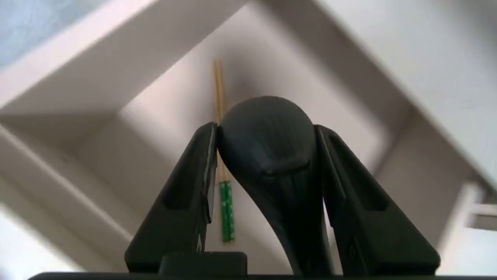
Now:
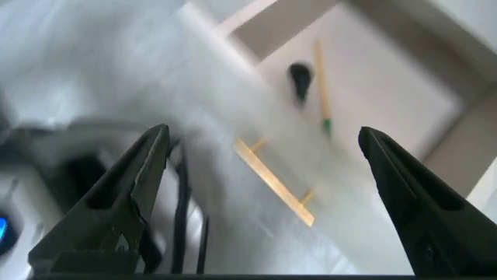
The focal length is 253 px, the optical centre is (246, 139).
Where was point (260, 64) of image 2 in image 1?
[125, 107]
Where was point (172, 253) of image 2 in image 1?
out of view
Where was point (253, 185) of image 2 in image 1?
hidden
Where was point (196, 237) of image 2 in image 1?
out of view
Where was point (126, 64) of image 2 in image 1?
out of view
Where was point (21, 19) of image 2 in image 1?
out of view
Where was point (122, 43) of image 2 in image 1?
out of view
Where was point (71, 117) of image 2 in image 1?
out of view
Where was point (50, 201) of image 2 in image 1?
out of view
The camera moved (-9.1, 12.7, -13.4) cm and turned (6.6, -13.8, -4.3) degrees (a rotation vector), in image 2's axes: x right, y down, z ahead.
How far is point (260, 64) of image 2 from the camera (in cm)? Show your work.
Same point in image 1: (125, 107)
Lens distortion: small
Without the rotation = (125, 107) rotated by (-6.6, 13.8, 4.3) degrees = (195, 132)
Parallax in y = 132 − 64 = 68 px
Pixels from centre = 132 − 139 = -7 px
Depth = (focal length × move down − pixels from centre × move ahead) / parallax = (253 × 12.7 − (-7) × (-13.4)) / 68 = (3213.1 − 93.8) / 68 = 3119.3 / 68 = 45.9 cm
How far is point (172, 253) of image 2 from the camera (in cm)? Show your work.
Same point in image 1: out of view, so can't triangulate
Depth ≈ 50.2 cm
